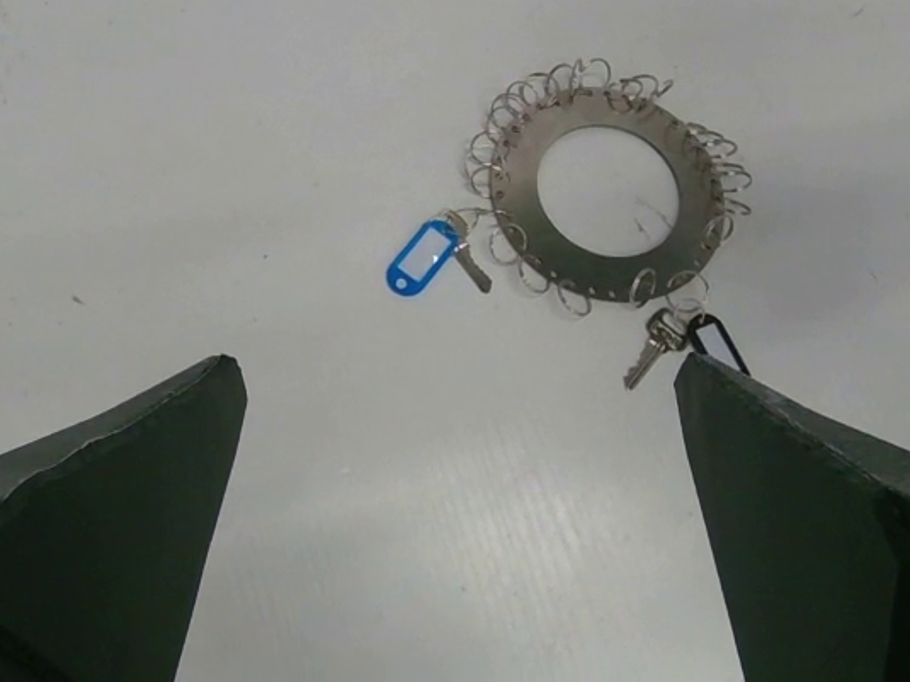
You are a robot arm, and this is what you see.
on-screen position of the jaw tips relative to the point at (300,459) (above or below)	above
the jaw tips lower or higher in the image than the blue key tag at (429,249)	lower
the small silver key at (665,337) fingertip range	27.8 centimetres
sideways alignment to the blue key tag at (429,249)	left: 2.3 centimetres
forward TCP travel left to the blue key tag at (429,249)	19.3 centimetres
